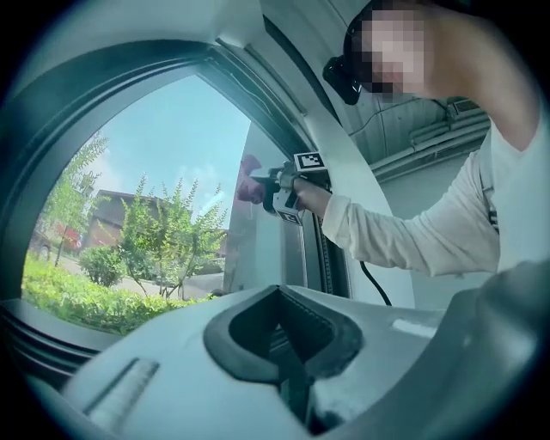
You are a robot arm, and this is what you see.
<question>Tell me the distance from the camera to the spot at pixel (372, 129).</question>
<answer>1.290 meters</answer>
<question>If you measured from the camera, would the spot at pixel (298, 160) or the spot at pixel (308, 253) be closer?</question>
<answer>the spot at pixel (298, 160)</answer>
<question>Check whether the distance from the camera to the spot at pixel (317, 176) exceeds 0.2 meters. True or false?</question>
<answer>true</answer>
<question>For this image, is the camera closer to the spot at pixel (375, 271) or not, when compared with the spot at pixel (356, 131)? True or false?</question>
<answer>true</answer>
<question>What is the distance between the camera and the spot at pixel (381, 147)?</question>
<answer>1.495 meters</answer>
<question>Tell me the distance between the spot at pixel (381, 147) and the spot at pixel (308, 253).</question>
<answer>2.196 meters</answer>
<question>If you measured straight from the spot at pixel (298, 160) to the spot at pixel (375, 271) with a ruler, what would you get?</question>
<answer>0.444 meters</answer>
